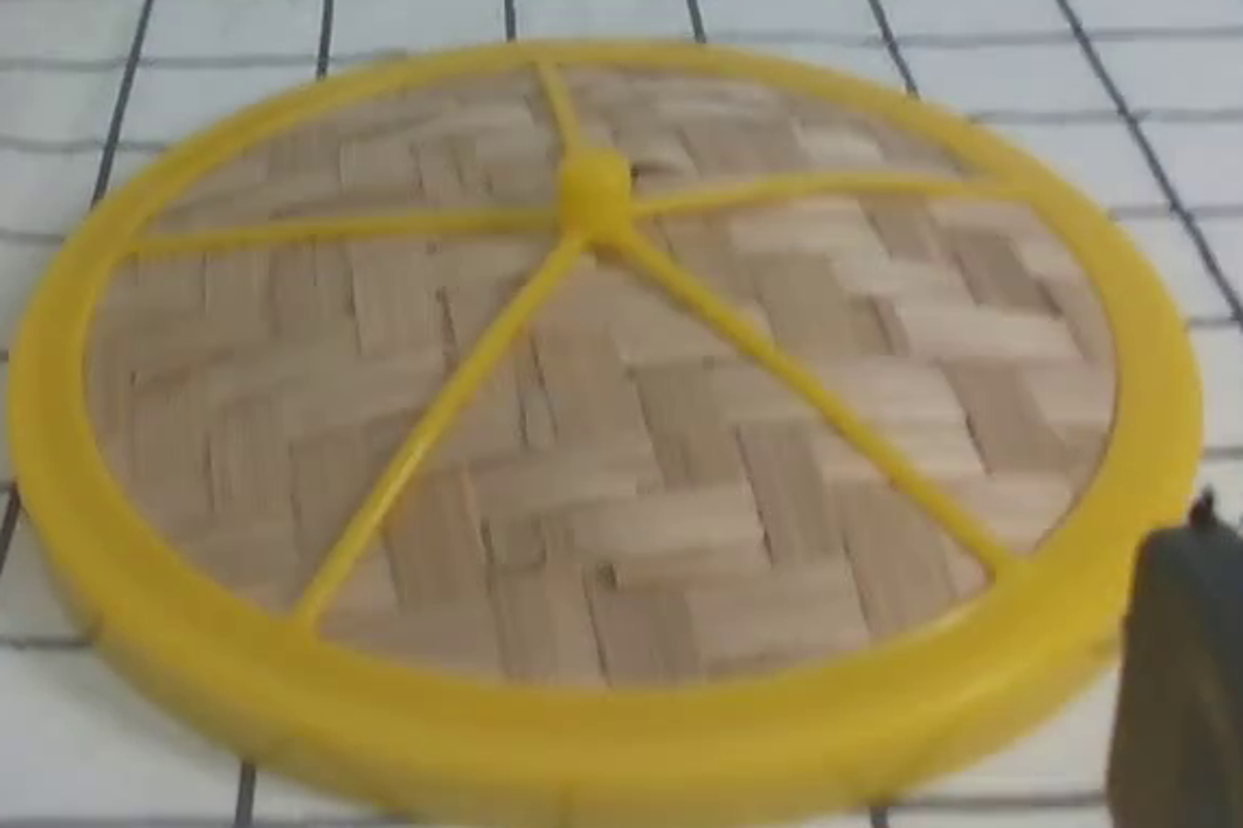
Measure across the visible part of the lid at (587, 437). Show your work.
Actual size ≈ 21.2 cm
Edge pixels: (8, 418), (1199, 459)
Size in pixels = √((1199 - 8)² + (459 - 418)²) = 1192 px
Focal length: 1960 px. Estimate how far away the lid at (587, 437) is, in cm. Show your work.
Depth = focal length × actual size / size in pixels = 1960 × 21.2 / 1192 = 34.9 cm
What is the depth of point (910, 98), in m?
0.442
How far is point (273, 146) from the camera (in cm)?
43.2
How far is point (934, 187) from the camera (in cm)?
39.6
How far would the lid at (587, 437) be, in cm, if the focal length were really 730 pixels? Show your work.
Depth = focal length × actual size / size in pixels = 730 × 21.2 / 1192 = 13.0 cm
